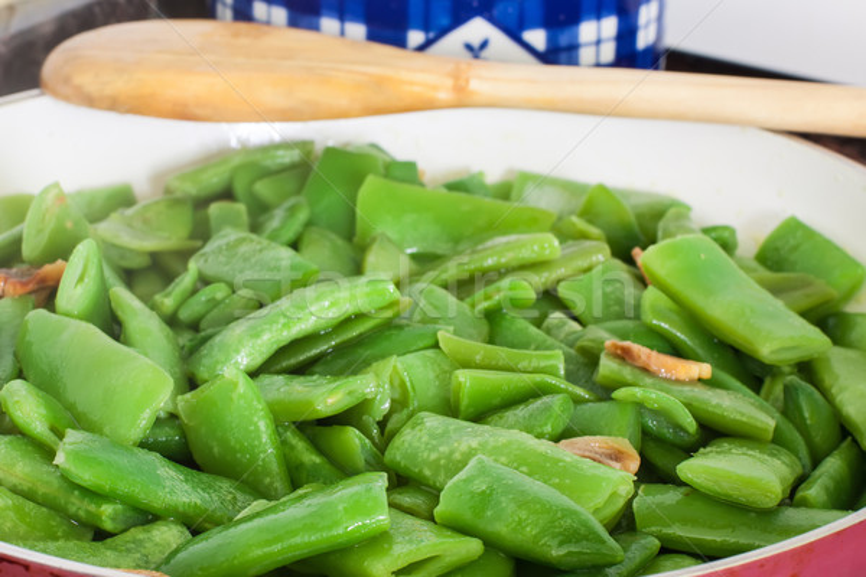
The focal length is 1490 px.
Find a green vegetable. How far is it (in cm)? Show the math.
Position in the image: (507, 447)
Endpoints: (394, 439), (631, 488)
Size in the image = √((631 − 394)² + (488 − 439)²) = 242 px
Actual size ≈ 4.8 cm
Distance from the camera = focal length × actual size ÷ size in the image = 1490 × 4.8 ÷ 242 = 29.6 cm
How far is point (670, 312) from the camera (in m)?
0.354
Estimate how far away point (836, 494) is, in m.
0.315
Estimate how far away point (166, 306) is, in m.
0.351
